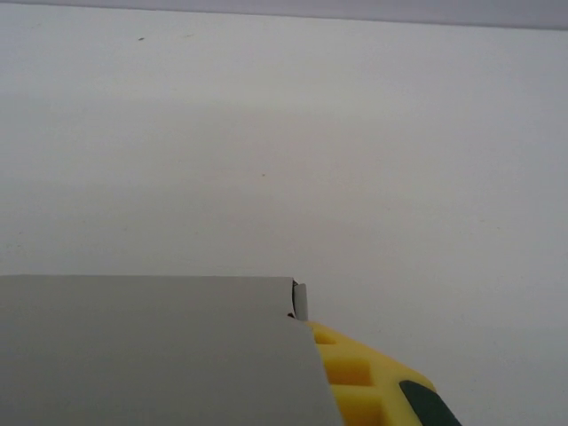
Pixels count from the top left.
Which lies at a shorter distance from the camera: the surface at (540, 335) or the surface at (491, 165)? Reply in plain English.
Of the surface at (540, 335) and the surface at (491, 165), the shallower in depth is the surface at (540, 335).
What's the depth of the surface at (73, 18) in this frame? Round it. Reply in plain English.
Measured from the camera, the surface at (73, 18) is 14 in away.
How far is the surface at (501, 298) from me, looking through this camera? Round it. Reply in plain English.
By my estimate, the surface at (501, 298) is 7 in from the camera.
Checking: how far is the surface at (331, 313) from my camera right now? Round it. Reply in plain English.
The surface at (331, 313) sits 7 in from the camera.
